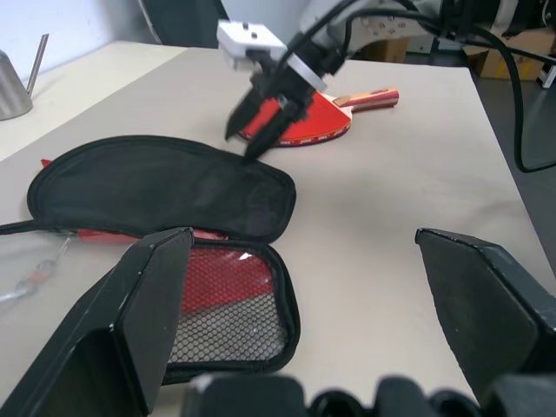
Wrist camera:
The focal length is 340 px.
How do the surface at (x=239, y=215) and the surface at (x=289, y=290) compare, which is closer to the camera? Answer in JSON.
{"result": "surface at (x=289, y=290)"}
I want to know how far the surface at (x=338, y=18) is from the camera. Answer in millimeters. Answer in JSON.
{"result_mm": 288}
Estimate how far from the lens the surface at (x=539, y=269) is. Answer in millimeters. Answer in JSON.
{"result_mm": 277}
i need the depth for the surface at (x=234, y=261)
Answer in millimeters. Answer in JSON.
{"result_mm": 276}
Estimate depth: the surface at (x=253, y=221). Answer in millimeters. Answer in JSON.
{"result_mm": 312}
